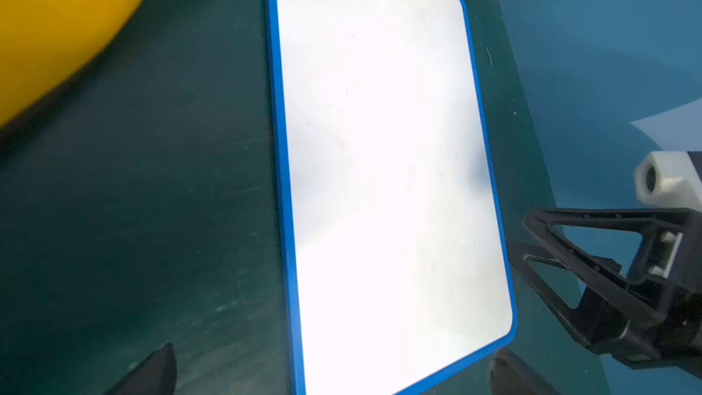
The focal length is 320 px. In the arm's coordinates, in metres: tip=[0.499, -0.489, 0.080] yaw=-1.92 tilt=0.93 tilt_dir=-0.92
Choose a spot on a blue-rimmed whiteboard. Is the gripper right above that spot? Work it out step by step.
Blue-rimmed whiteboard: at (398, 273)
Where the gripper would land: (252, 316)
Error right in the picture ≈ 0.092 m
Error up in the picture ≈ 0.014 m
Picture right, in the arm's axes = (cos(yaw), sin(yaw)) = (cos(-1.92), sin(-1.92)) = (-0.342, -0.940)
Picture up, in the arm's axes = (-sin(yaw), cos(yaw)) = (0.940, -0.342)
Move = error right × picture right + error up × picture up = 0.092 × (-0.342, -0.940) + 0.014 × (0.940, -0.342) = (-0.018, -0.091) m
Target = tip + move = (0.499, -0.489) + (-0.018, -0.091) = (0.481, -0.580) m
Distance to move = √((-0.018)² + (-0.091)²) = 0.093 m
Lined up (within 0.02 m)? 0.093 ≥ 0.02, so no
